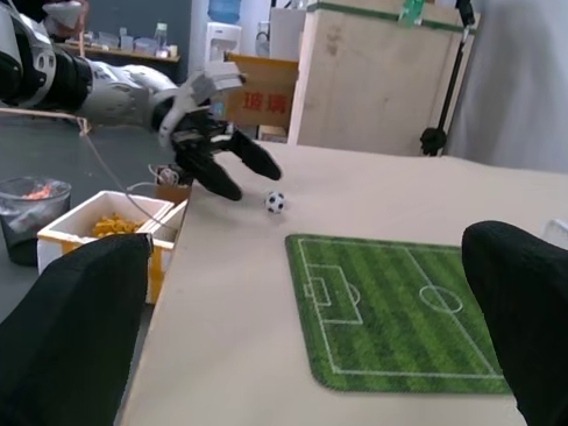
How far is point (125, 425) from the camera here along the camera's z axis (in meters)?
0.220

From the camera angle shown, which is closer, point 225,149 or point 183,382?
point 183,382

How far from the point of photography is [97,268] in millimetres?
77

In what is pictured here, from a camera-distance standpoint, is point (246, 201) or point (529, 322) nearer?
point (529, 322)

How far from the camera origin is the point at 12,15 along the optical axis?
0.374m

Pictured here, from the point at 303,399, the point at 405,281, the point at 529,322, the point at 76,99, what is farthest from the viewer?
the point at 76,99

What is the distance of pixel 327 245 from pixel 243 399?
208mm

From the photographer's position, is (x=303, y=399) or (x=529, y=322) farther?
(x=303, y=399)

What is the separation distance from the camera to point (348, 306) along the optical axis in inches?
13.31

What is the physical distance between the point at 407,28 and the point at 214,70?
2.935 feet

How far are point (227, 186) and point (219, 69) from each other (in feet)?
0.388

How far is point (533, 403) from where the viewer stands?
76 millimetres

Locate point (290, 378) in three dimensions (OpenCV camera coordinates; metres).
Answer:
(0.004, 0.095, 0.263)

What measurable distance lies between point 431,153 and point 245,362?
1091mm

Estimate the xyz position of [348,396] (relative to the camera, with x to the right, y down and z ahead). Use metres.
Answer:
(0.036, 0.102, 0.254)

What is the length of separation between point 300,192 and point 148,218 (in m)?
1.302

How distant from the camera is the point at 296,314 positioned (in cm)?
32.2

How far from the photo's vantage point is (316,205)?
1.709 feet

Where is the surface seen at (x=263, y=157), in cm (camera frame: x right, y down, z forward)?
(-2.3, -6.2, 51.8)

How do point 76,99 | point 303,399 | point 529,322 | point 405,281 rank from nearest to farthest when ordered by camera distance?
point 529,322 → point 303,399 → point 405,281 → point 76,99

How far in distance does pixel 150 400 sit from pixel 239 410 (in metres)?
0.046

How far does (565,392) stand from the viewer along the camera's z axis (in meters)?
0.068

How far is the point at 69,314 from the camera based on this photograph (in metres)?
0.066
